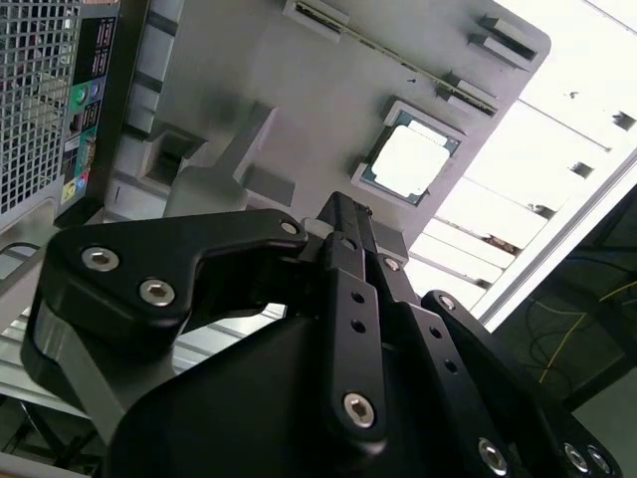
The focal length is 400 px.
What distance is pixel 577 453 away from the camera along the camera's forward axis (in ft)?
0.262

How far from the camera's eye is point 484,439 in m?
0.068

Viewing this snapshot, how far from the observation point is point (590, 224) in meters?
0.312

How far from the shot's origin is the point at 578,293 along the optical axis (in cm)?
131.0

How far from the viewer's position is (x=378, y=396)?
6.8 centimetres

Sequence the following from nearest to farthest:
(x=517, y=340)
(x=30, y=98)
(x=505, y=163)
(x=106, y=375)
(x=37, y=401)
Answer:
(x=106, y=375) < (x=30, y=98) < (x=505, y=163) < (x=37, y=401) < (x=517, y=340)

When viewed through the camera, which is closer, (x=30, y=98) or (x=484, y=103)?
(x=30, y=98)

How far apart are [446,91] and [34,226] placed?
0.272m

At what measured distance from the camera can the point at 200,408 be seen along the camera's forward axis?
6.0 centimetres

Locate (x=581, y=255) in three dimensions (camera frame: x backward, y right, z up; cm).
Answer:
(-121.4, 82.4, -6.0)

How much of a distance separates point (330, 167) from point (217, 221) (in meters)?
0.198

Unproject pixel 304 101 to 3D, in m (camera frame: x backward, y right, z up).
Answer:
(-0.267, -0.009, 0.091)

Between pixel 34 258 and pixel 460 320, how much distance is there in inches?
9.71

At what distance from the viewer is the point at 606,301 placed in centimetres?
132.9

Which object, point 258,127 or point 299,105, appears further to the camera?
point 299,105

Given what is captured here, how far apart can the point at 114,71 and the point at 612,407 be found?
1.946 metres

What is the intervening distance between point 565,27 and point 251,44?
199mm

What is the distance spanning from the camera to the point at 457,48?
9.71 inches

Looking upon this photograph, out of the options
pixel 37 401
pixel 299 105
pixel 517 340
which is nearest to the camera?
pixel 299 105

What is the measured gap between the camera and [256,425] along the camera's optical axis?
6.1cm

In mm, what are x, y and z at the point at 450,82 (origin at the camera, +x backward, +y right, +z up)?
(-254, 87, 100)

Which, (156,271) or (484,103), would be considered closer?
(156,271)

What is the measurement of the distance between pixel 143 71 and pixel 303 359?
257 millimetres
